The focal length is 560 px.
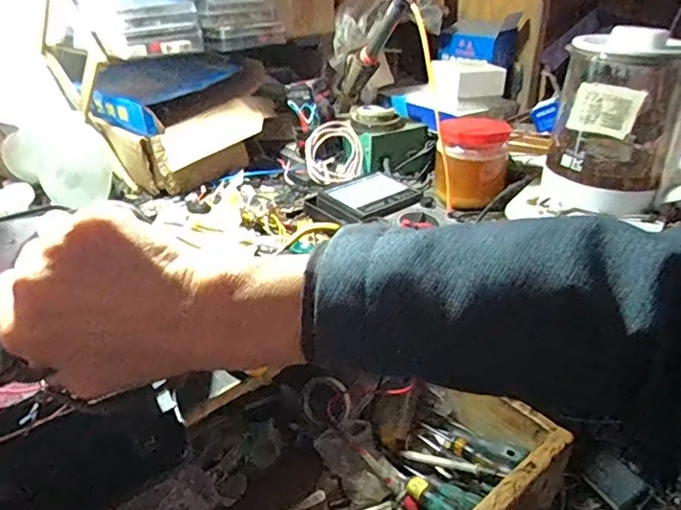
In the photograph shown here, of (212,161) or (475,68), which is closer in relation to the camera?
(212,161)

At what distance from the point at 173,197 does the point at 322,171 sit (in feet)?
0.702

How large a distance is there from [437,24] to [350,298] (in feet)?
3.129

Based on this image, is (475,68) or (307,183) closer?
(307,183)

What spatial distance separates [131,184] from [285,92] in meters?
0.263

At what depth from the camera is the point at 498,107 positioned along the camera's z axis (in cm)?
91.8

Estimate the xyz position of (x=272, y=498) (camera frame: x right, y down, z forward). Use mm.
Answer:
(-71, 257, 591)

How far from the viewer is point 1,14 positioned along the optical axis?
0.827 metres

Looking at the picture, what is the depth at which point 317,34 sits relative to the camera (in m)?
0.871

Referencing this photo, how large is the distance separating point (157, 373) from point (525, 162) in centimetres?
67.1

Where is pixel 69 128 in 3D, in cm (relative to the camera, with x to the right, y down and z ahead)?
(-35.6, -16.6, 73.6)

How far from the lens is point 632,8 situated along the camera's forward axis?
172.4 centimetres

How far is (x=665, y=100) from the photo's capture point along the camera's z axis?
67.6cm

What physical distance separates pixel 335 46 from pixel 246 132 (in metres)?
0.211

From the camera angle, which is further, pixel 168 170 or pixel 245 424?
pixel 168 170

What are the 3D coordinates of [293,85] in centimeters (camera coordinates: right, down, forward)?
(-6.9, -24.6, 81.4)

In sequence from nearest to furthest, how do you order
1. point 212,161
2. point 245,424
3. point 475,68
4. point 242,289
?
1. point 242,289
2. point 245,424
3. point 212,161
4. point 475,68

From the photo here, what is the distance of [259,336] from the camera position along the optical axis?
0.282 m

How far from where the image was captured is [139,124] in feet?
2.495

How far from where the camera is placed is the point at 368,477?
1.960 feet

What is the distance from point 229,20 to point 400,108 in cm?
32.7

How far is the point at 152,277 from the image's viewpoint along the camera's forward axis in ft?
0.915

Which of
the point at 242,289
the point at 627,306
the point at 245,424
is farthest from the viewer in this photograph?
the point at 245,424
